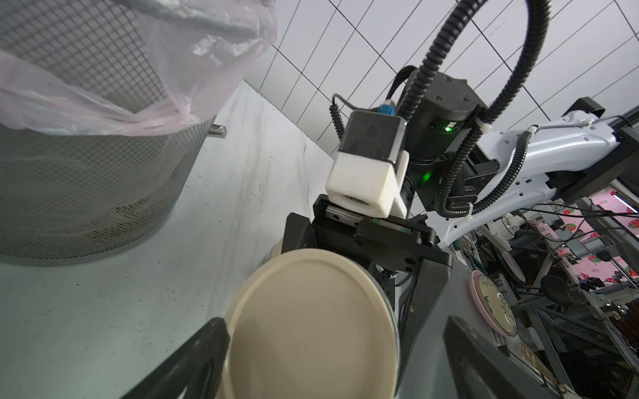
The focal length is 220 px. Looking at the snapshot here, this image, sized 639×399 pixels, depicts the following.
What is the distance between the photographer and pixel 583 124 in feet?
0.95

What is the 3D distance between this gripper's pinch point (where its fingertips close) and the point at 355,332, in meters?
0.01

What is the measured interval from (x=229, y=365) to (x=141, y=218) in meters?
0.21

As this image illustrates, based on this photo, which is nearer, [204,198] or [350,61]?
[204,198]

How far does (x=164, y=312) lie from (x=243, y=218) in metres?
0.16

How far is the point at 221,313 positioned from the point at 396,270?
8.93 inches

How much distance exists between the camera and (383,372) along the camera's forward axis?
0.09 metres

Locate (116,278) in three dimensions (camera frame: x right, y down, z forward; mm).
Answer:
(-227, 77, 238)

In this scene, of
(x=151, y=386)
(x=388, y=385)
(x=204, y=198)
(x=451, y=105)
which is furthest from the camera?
(x=204, y=198)

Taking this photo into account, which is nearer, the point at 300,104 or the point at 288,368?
the point at 288,368

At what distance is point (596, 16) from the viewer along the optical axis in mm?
428

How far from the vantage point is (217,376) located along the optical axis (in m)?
0.09

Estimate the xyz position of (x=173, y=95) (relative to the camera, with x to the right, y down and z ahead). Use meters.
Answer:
(-0.082, -0.051, 0.117)

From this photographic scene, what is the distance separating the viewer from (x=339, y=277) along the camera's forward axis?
0.343 ft

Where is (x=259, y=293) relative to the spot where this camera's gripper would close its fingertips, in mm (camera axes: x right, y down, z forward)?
(-34, -9, 11)

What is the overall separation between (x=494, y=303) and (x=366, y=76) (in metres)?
0.74

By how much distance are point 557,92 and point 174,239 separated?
2.594ft

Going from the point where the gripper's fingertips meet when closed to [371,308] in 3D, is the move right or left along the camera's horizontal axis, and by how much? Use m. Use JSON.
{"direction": "right", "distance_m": 0.018}

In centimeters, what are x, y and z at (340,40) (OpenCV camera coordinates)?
(2.4, -37.4, 55.8)

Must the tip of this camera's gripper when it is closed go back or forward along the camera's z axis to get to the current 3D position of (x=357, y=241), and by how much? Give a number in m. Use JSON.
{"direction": "forward", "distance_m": 0.088}

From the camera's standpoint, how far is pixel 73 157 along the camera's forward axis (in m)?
0.14

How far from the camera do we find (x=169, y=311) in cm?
25.0

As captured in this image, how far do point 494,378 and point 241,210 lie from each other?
1.223 feet

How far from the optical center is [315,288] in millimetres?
104

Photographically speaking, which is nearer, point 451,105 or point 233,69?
point 233,69

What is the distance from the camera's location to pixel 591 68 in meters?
0.47

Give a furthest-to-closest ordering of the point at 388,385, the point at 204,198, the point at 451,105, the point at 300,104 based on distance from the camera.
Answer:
the point at 300,104 > the point at 204,198 > the point at 451,105 > the point at 388,385
